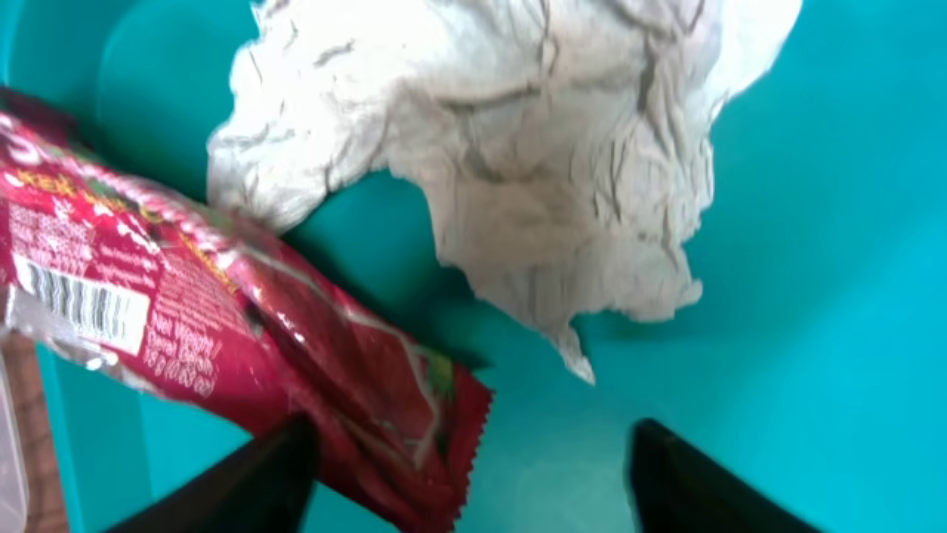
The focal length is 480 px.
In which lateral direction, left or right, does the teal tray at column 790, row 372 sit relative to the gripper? The lateral correction needed for the teal tray is to the right.
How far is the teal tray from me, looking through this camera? Looking through the camera, the teal tray is about 11.7 centimeters away.
